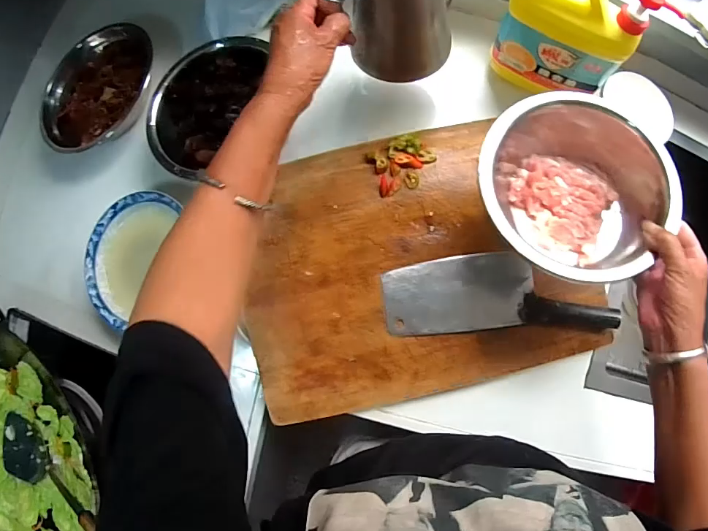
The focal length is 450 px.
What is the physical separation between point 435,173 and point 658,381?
34.2 centimetres

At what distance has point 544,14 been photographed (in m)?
0.384

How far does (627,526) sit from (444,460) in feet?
0.693

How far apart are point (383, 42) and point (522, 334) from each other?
14.37 inches

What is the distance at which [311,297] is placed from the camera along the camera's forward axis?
53.1 centimetres

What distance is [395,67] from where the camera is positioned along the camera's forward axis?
0.464 meters

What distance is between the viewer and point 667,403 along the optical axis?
30.3cm

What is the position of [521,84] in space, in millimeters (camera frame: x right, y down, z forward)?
(213, -244, 527)

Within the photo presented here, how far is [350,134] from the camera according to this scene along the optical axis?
574 mm

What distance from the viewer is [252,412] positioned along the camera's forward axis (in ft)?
1.750

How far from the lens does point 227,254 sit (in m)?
0.322

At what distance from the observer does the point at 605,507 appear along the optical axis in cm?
24.0

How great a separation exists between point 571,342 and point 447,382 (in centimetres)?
16.7

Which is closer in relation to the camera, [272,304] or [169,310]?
[169,310]

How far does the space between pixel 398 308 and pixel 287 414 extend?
183mm

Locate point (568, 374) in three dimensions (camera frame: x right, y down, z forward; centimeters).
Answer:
(26.9, 13.3, 50.7)

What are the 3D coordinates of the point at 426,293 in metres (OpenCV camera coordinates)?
(0.083, 0.032, 0.515)

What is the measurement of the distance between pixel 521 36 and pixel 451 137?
0.155 meters

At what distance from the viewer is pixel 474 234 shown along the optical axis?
522 mm
